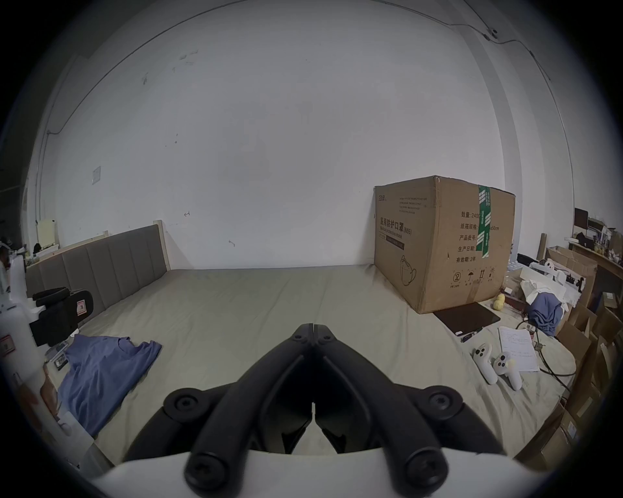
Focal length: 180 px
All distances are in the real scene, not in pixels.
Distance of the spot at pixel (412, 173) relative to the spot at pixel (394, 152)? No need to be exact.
17 cm
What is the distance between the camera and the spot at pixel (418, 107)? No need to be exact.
85 cm
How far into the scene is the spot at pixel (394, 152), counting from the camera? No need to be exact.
96 cm
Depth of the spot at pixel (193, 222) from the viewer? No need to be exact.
109 cm
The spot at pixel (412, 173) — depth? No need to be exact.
99 cm
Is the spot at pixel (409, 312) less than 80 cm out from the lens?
Yep
